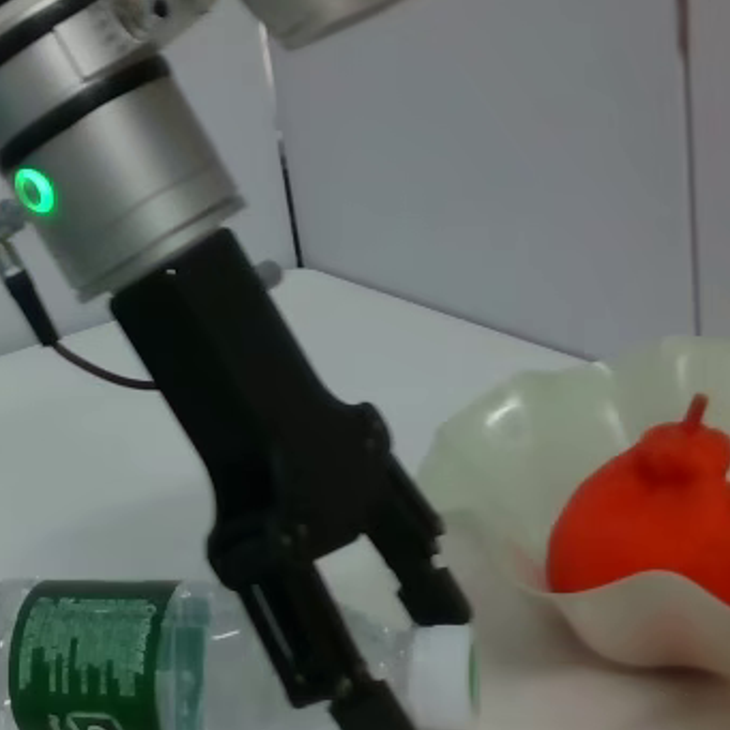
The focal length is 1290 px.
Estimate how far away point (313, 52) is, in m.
0.864
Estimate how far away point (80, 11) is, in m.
0.331
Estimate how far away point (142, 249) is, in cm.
33.6
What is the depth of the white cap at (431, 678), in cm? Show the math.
Physical size: about 2.0 cm
Edge pixels: (407, 678), (476, 678)
Apparent size = 476 - 407 = 69 px
Distance from the camera = focal length * physical size / apparent size = 1290 * 2.0 / 69 = 37.4 cm
